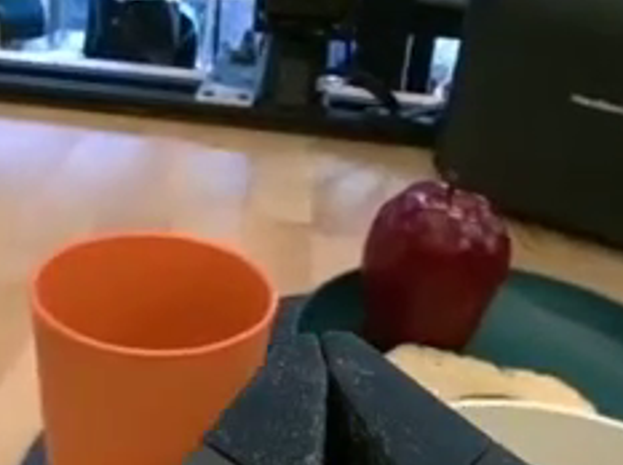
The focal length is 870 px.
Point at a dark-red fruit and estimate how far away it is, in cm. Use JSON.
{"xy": [434, 255], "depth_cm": 38.9}
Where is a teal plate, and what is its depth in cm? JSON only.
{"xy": [560, 330], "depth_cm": 44.4}
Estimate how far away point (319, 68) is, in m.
0.76
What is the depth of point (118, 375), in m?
0.24
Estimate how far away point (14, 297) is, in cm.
47.1
